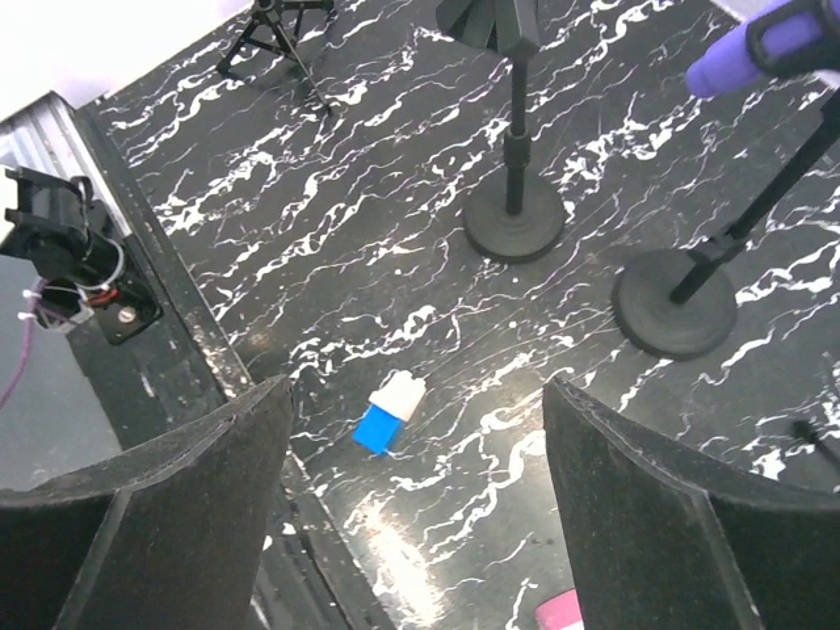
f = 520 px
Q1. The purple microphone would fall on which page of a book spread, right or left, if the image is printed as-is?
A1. Right.

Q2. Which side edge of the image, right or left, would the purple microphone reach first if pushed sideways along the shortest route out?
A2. Right.

